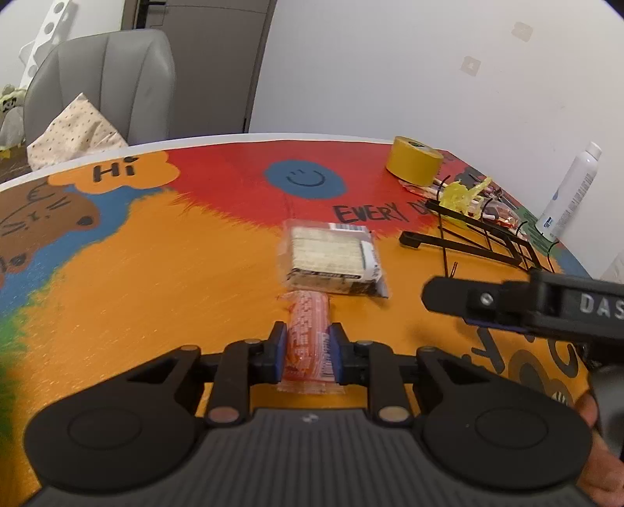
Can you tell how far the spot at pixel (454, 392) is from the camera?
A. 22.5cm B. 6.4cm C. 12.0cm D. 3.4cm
B
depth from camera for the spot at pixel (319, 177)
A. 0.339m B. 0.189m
A
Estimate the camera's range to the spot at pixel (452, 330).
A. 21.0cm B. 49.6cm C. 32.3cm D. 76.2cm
A
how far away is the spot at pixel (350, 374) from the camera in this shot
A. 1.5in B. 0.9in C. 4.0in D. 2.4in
C
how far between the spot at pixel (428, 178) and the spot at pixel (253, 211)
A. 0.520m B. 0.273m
B
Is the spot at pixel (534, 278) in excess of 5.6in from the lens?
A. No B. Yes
A
